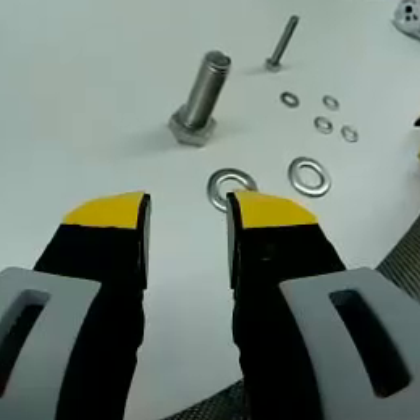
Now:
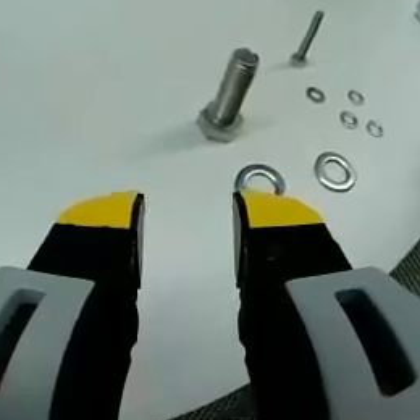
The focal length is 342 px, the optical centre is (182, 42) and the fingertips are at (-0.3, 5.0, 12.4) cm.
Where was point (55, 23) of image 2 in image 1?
[32, 23]
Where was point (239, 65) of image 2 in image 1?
[211, 68]
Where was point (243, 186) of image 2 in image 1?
[215, 190]
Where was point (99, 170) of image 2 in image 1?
[77, 173]
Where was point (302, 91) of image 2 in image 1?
[276, 95]
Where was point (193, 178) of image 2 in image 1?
[166, 181]
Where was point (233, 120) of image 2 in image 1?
[205, 123]
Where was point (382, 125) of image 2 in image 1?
[356, 130]
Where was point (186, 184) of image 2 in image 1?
[162, 187]
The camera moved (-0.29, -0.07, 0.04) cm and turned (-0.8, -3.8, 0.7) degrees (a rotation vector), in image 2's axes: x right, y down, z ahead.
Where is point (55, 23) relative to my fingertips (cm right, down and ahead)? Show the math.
In image 1: (32, 23)
Lens distortion: too large to triangulate
Depth by eye ≈ 31.1 cm
Right of the camera ≈ -12.1 cm
Down from the camera ≈ -1.9 cm
From the fingertips = (right, down, depth) - fingertips = (-12.1, -1.9, 31.1) - (-0.3, 5.0, 12.4) = (-11.8, -6.9, 18.7) cm
Would the fingertips close on that exact spot? no
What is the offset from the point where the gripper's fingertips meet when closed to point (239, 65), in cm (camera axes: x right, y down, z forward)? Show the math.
In image 1: (211, 68)
Lens distortion: small
Corrected for the turn = (211, 68) rotated by (0.8, 3.8, -0.7) degrees = (234, 63)
Parallax in x = 234 - 239 = -5 px, too small to triangulate
Depth by eye ≈ 20.9 cm
Right of the camera = (x - centre x) × depth / focal length = (239 - 182) × 20.9 / 342 = 3.5 cm
Down from the camera = (y - centre y) × depth / focal length = (65 - 42) × 20.9 / 342 = 1.4 cm
From the fingertips = (right, down, depth) - fingertips = (3.5, 1.4, 20.9) - (-0.3, 5.0, 12.4) = (3.8, -3.6, 8.5) cm
Would the fingertips close on that exact spot? no
